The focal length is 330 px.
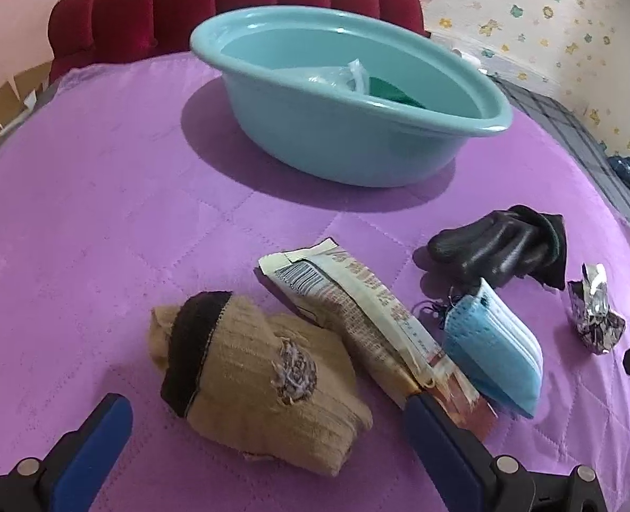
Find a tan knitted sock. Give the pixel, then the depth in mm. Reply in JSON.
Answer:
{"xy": [266, 381], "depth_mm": 114}

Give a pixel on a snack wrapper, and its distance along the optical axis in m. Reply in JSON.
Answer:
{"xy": [367, 317], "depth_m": 0.155}

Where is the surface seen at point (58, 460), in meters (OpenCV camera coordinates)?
(-0.064, 0.050, 0.051)

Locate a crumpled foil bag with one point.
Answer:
(596, 312)

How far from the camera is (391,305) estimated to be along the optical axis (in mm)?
158

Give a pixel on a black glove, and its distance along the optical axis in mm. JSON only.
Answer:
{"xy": [500, 248], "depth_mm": 196}

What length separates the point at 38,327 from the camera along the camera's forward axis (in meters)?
0.139

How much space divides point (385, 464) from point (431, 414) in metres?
0.074

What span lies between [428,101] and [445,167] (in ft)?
0.274

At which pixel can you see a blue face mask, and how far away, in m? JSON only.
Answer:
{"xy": [495, 349], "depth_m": 0.150}

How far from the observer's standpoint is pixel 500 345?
15.0 centimetres

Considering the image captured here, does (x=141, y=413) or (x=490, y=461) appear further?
(x=141, y=413)

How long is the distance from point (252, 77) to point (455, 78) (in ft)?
0.786

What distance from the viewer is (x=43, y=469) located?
46mm

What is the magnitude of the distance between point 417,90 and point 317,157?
19.9 cm

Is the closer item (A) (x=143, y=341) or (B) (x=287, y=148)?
(A) (x=143, y=341)

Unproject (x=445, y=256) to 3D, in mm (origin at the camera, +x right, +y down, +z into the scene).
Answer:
(86, -2, 203)

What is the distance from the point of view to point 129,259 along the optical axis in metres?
0.180

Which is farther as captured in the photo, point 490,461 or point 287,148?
point 287,148

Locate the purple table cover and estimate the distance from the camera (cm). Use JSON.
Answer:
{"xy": [59, 232], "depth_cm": 18.0}

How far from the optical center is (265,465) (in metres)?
0.131

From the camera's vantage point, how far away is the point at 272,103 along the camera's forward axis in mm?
184

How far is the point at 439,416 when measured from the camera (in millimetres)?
89
